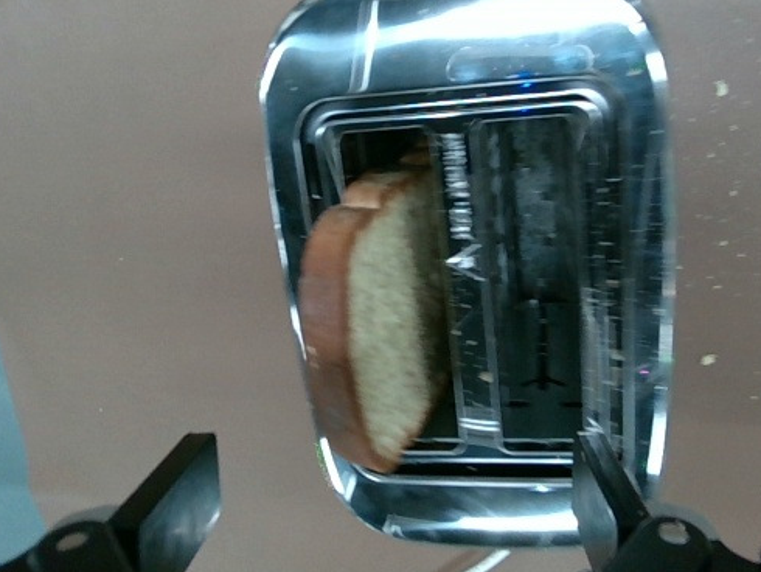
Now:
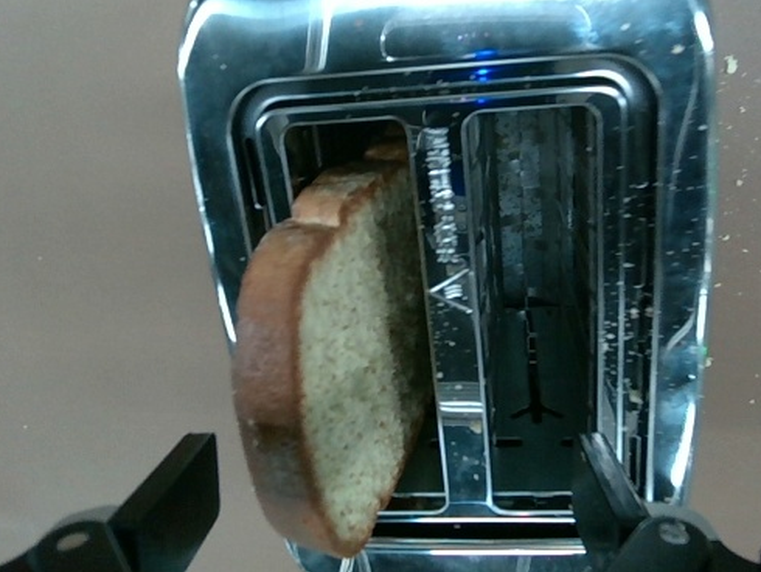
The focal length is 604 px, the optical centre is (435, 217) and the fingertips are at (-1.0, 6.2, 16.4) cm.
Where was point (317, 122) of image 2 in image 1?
[362, 130]
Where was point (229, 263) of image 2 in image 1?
[292, 240]
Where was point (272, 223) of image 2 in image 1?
[327, 207]
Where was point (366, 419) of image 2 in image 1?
[397, 364]
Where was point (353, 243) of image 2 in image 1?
[389, 223]
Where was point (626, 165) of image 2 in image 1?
[598, 162]
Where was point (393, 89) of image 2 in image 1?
[420, 104]
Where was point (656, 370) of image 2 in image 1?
[631, 330]
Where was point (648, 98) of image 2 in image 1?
[613, 110]
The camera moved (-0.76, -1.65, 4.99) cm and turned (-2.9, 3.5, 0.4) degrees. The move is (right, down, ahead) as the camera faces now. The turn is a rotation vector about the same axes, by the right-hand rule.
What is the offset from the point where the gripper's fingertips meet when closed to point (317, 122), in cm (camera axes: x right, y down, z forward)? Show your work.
Same point in image 1: (362, 130)
Lens distortion: small
Without the rotation = (362, 130) rotated by (2.9, -3.5, -0.4) degrees = (323, 98)
Parallax in y = 98 - 122 = -24 px
Pixels from centre = 98 - 217 = -119 px
Depth = (focal length * move down - pixels from centre * move ahead) / parallax = (604 * (-1.65) - (-119) * 4.99) / (-24) = (-996.6 - (-593.81)) / (-24) = -402.79 / (-24) = 16.8 cm
Right of the camera = (x - centre x) * depth / focal length = (317 - 435) * 16.8 / 604 = -3.3 cm
Down from the camera = (y - centre y) * depth / focal length = (122 - 217) * 16.8 / 604 = -2.6 cm
Offset = (right, down, depth) - fingertips = (-3.3, -2.6, 16.8) - (-1.0, 6.2, 16.4) = (-2.3, -8.8, 0.4) cm
Between the fingers? no
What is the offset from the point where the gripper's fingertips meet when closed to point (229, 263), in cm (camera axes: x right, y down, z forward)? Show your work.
Same point in image 1: (292, 240)
Lens distortion: small
Without the rotation = (292, 240) rotated by (2.9, -3.5, -0.4) degrees = (253, 211)
Parallax in y = 211 - 263 = -52 px
Pixels from centre = 211 - 217 = -6 px
Depth = (focal length * move down - pixels from centre * move ahead) / parallax = (604 * (-1.65) - (-6) * 4.99) / (-52) = (-996.6 - (-29.94)) / (-52) = -966.66 / (-52) = 18.6 cm
Right of the camera = (x - centre x) * depth / focal length = (229 - 435) * 18.6 / 604 = -6.3 cm
Down from the camera = (y - centre y) * depth / focal length = (263 - 217) * 18.6 / 604 = 1.4 cm
Offset = (right, down, depth) - fingertips = (-6.3, 1.4, 18.6) - (-1.0, 6.2, 16.4) = (-5.3, -4.8, 2.2) cm
Between the fingers? no
